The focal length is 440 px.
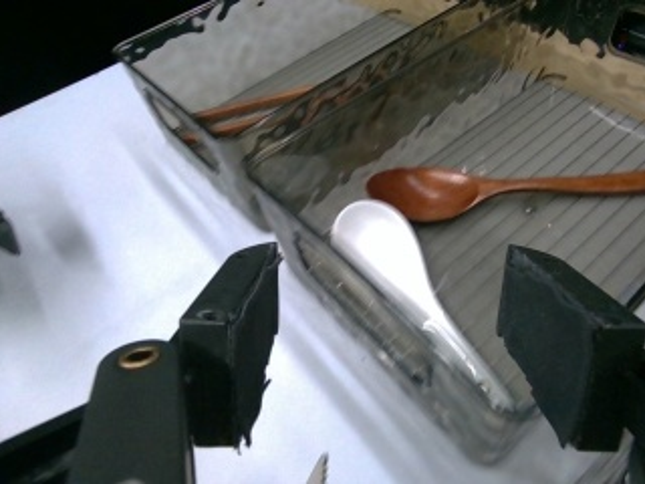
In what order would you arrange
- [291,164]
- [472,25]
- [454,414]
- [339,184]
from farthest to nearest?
[472,25], [339,184], [291,164], [454,414]

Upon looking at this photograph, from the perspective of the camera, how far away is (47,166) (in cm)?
36.6

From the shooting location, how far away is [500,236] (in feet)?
0.801

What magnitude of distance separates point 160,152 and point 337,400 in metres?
0.246

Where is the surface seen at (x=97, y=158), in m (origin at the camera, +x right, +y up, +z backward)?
(-0.180, 0.067, -0.361)

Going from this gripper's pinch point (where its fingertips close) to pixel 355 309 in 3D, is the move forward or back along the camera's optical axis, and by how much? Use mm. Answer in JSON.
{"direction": "forward", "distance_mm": 79}

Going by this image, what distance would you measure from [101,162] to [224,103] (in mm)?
109

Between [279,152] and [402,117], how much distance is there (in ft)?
0.276

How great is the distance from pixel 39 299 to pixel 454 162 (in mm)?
278

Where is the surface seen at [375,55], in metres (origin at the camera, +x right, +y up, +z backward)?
(0.030, 0.105, -0.246)

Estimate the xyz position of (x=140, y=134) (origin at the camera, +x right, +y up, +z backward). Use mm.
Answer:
(-151, 90, -372)

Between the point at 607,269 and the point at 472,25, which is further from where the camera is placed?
the point at 472,25

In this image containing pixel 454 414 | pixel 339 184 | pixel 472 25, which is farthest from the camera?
pixel 472 25

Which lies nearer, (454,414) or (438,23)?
(454,414)

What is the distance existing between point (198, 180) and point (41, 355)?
14.6 centimetres

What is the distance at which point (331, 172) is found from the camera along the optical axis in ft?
0.790

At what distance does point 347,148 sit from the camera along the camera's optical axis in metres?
0.238

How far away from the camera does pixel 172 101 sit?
24.9 centimetres

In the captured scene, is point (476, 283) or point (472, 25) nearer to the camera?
point (476, 283)

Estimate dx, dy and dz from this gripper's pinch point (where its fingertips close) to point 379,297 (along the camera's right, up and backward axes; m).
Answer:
(0.005, -0.013, -0.040)

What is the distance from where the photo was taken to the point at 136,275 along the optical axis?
0.279 m

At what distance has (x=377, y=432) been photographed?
0.636 ft

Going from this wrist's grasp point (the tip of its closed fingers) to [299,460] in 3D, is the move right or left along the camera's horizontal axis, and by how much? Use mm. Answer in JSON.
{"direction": "left", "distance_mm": 25}

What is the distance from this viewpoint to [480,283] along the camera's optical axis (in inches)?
9.02

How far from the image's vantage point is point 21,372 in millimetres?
250

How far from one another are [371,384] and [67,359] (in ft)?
0.558

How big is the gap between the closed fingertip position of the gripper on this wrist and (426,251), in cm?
14.2
